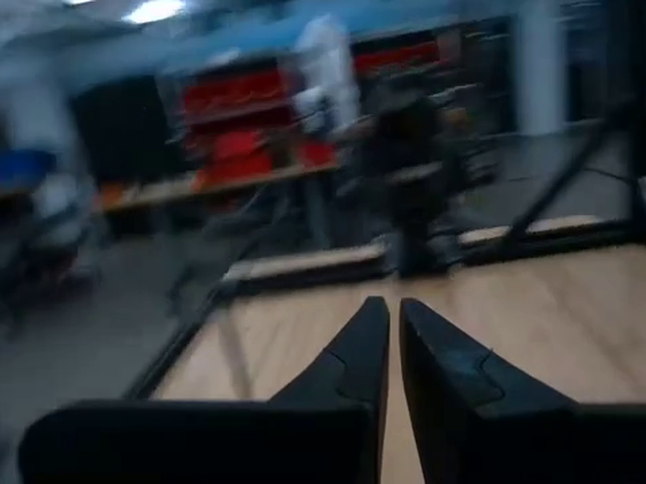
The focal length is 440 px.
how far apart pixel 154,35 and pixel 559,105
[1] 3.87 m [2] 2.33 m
1
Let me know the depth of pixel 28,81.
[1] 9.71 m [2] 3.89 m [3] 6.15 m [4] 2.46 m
2
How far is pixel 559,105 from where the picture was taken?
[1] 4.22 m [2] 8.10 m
1
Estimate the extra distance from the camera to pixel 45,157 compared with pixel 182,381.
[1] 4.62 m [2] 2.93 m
2
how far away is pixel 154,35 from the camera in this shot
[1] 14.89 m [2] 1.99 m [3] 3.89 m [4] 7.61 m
3
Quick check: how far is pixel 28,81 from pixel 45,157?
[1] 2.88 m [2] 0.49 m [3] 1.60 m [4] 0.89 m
4
